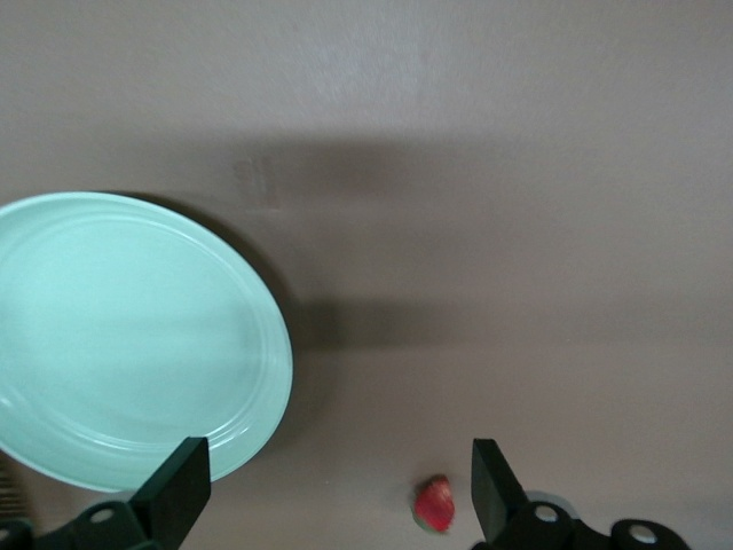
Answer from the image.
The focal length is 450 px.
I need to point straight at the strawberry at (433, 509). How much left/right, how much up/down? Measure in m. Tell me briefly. 0.055 m to the right and 0.111 m down.
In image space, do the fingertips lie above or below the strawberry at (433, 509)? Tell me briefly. The fingertips appear above the strawberry at (433, 509) in the photo.
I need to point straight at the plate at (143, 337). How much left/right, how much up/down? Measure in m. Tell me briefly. 0.130 m to the left and 0.017 m up.
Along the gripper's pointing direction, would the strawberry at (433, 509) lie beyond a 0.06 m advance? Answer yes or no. Yes.
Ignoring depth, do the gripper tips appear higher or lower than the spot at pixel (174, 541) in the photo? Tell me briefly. The gripper tips are higher in the photo.
